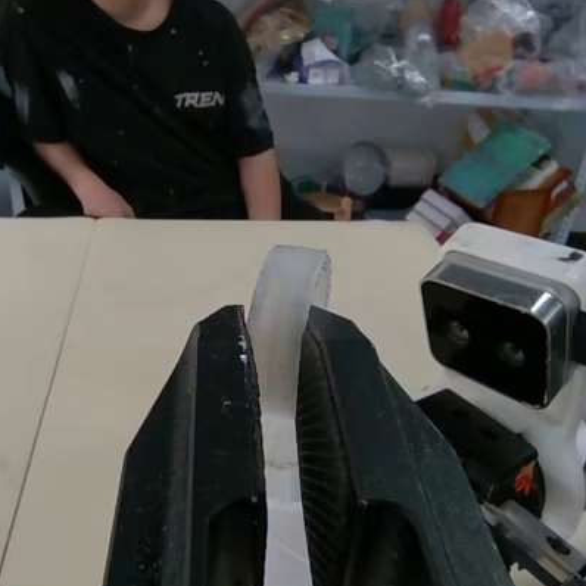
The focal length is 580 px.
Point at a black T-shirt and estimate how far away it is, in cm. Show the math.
Pixel: (145, 86)
Opposite edges: (15, 95), (257, 91)
Size in the image = sqrt((257 - 15)^2 + (95 - 91)^2) = 242 px
True size ≈ 38.7 cm
Distance from the camera = focal length * true size / size in the image = 580 * 38.7 / 242 = 92.8 cm
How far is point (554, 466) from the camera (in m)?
0.188
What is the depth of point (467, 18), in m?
1.486
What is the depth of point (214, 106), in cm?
93.0
